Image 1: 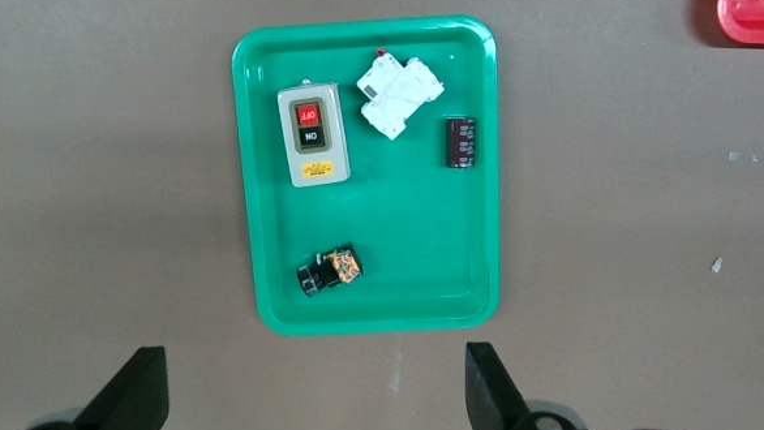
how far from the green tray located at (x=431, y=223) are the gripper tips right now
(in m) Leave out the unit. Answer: 0.403
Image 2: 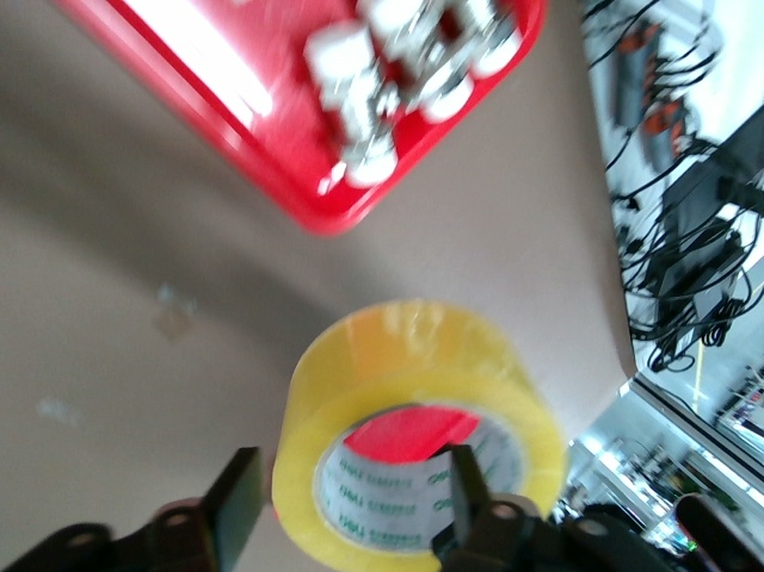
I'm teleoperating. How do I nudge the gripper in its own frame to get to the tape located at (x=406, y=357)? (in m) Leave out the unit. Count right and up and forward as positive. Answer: +0.018, +0.039, +0.002
